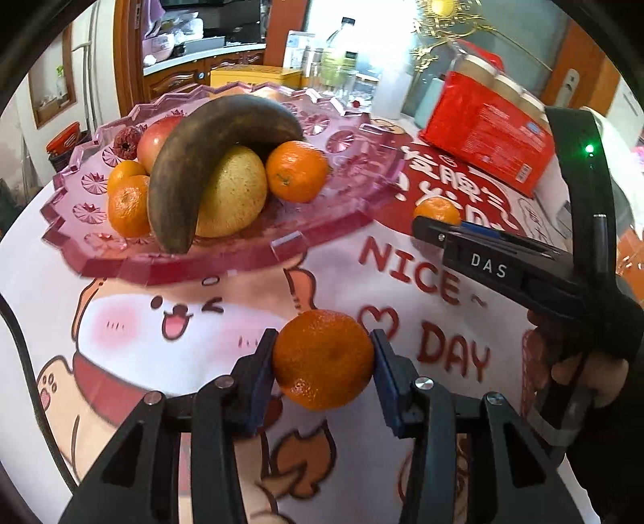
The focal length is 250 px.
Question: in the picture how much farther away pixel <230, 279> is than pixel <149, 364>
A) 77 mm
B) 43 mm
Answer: B)

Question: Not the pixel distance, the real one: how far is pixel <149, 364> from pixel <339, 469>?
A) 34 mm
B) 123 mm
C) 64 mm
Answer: B)

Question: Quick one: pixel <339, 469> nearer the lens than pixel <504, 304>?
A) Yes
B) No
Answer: A)

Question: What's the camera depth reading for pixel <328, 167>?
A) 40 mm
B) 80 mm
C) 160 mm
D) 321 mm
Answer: C)

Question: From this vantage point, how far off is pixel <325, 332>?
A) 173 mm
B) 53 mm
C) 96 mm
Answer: C)

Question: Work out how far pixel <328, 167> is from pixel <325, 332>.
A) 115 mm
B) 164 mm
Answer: A)

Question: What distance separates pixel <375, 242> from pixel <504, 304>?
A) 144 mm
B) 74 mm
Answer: A)

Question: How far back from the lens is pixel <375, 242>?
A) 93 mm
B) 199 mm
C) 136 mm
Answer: B)

